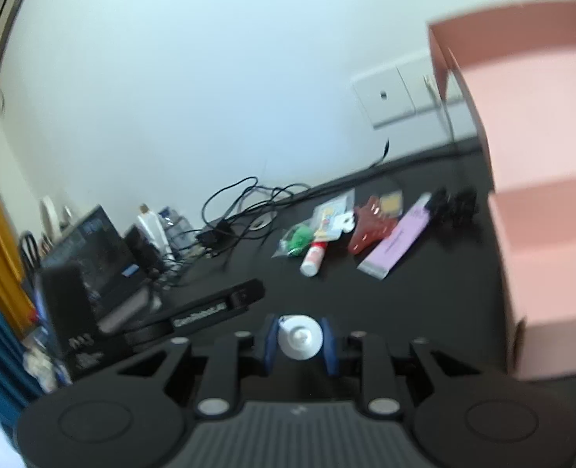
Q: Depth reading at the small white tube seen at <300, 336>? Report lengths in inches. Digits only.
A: 4.9
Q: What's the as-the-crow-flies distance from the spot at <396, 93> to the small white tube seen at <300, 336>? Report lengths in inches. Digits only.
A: 17.9
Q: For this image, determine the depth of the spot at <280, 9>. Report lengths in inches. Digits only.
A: 15.8
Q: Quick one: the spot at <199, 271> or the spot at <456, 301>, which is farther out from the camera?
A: spot at <199, 271>
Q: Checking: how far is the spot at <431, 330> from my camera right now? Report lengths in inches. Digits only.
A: 6.9
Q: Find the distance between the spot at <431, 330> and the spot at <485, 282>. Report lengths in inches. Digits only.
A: 2.3
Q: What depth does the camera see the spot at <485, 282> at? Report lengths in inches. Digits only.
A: 7.0
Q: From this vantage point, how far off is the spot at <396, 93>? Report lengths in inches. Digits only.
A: 16.8
